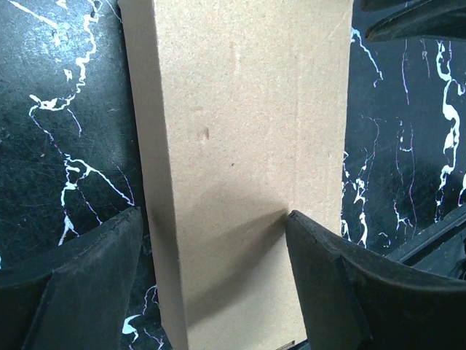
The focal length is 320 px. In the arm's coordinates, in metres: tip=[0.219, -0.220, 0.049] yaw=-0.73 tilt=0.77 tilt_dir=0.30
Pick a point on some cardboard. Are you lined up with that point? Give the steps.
Cardboard: at (239, 62)
Going straight down, the gripper lands at: (212, 215)
Error right in the image: about 0.002 m
Error up in the image: about 0.066 m
Image right, in the arm's axes = (cos(yaw), sin(yaw)) = (cos(-0.73), sin(-0.73)) = (0.745, -0.667)
Image up, in the arm's axes = (-sin(yaw), cos(yaw)) = (0.667, 0.745)
Move = error right * image right + error up * image up = 0.002 * (0.745, -0.667) + 0.066 * (0.667, 0.745) = (0.046, 0.048) m
Goal = tip + move = (0.219, -0.220) + (0.046, 0.048) = (0.265, -0.172) m
Length of the move = sqrt(0.046^2 + 0.048^2) = 0.066 m
Lined up (within 0.02 m)? 0.066 >= 0.02, so no
